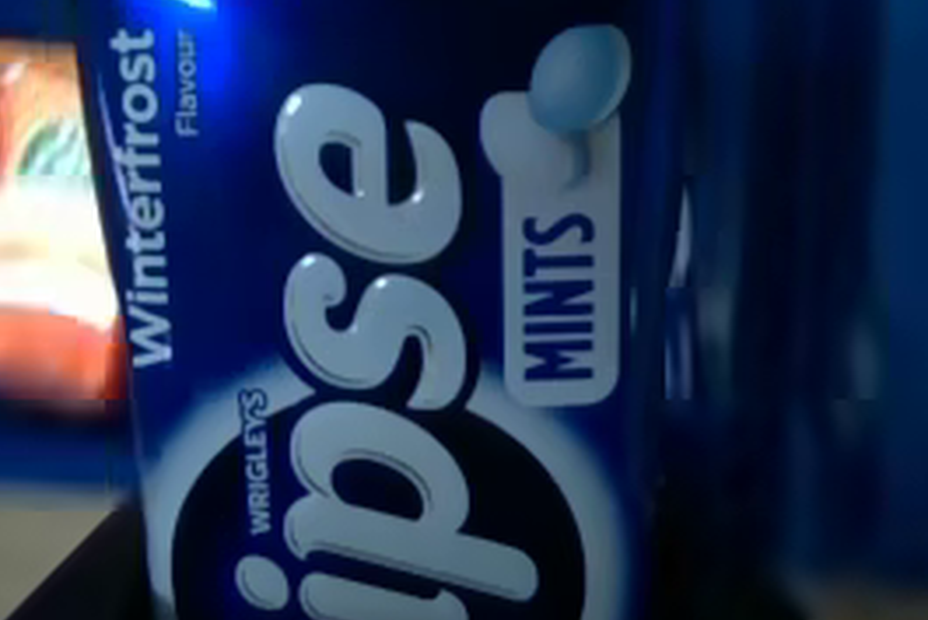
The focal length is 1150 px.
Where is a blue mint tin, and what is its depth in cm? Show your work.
Pixel: (383, 110)
Endpoints: (133, 359), (662, 350)
Size in pixels = sqrt((662 - 133)^2 + (359 - 350)^2) = 529 px
Physical size: about 3.1 cm
Distance = focal length * physical size / size in pixels = 1150 * 3.1 / 529 = 6.7 cm
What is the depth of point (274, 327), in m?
0.065
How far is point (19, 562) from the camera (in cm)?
25.9
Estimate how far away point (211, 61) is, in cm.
6.5
